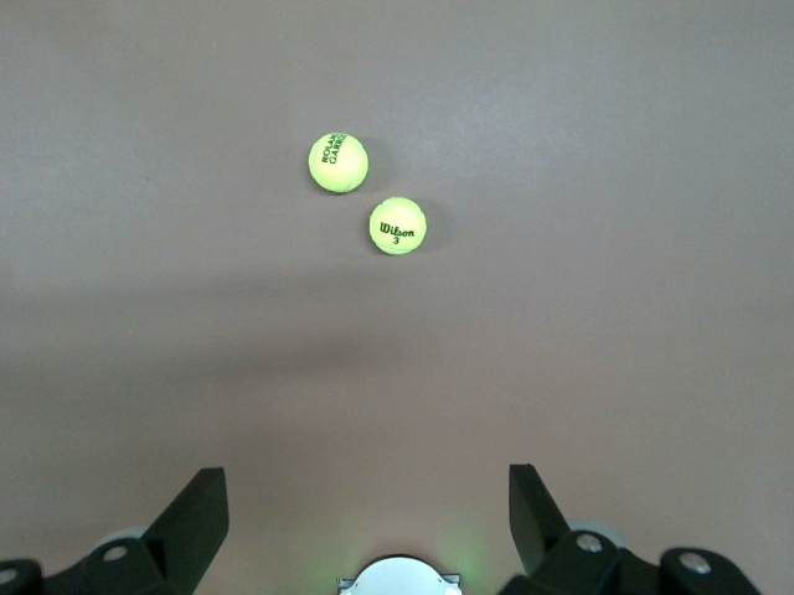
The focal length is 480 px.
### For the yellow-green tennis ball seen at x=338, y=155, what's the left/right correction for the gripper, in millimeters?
54 mm left

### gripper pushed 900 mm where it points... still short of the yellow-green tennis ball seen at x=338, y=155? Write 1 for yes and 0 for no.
0

